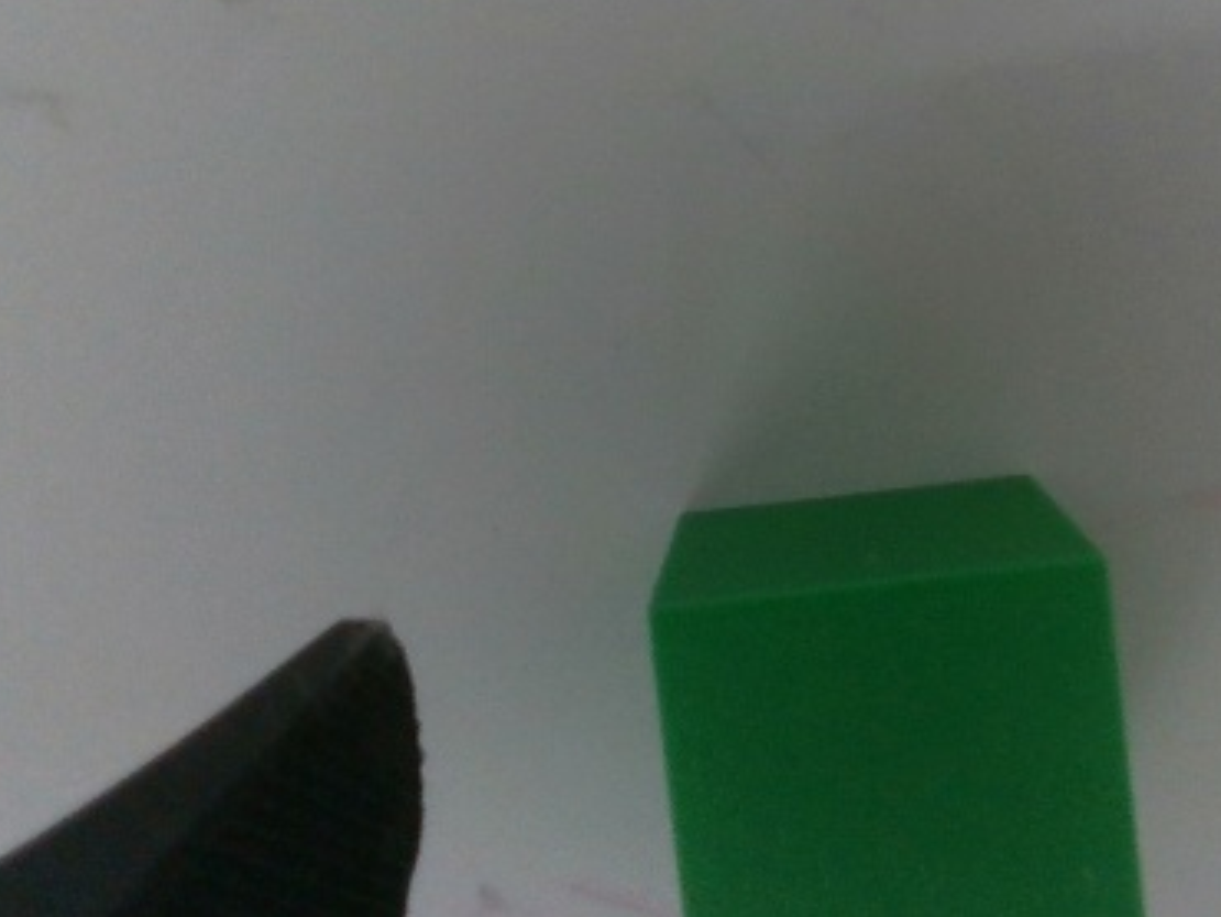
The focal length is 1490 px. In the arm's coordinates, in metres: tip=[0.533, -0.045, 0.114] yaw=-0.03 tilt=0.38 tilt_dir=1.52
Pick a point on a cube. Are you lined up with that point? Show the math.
Cube: at (882, 625)
Spot straight below the gripper: (844, 658)
Offset right in the picture ≈ 0.004 m
Offset up in the picture ≈ 0.003 m
Picture right, in the arm's axes = (cos(yaw), sin(yaw)) = (cos(-0.03), sin(-0.03)) = (1.000, -0.030)
Picture up, in the arm's axes = (-sin(yaw), cos(yaw)) = (0.030, 1.000)
Move = offset right × picture right + offset up × picture up = 0.004 × (1.000, -0.030) + 0.003 × (0.030, 1.000) = (0.004, 0.003) m
New position = tip + move = (0.533, -0.045) + (0.004, 0.003) = (0.537, -0.042) m
Length of the move = √(0.004² + 0.003²) = 0.005 m
Lined up (within 0.02 m)? 0.005 < 0.02, so yes
